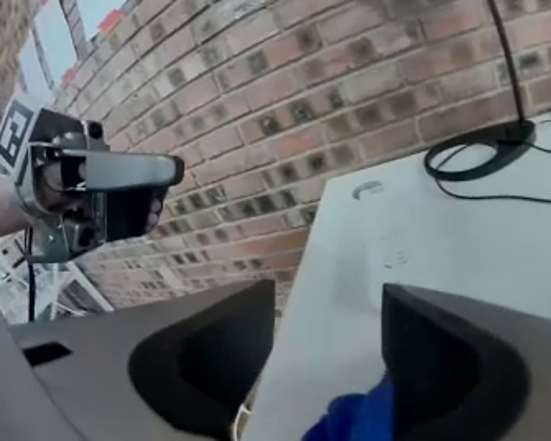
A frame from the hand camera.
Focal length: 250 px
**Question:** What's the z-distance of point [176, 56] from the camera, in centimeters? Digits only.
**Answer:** 47.3

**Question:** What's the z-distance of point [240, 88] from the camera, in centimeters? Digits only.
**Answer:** 46.9

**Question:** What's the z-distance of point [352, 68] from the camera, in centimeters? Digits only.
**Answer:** 37.2

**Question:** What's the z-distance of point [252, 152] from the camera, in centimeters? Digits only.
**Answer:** 55.1

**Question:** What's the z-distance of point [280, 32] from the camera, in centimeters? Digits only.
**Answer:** 37.5

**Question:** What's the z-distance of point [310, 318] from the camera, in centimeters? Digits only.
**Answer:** 27.0

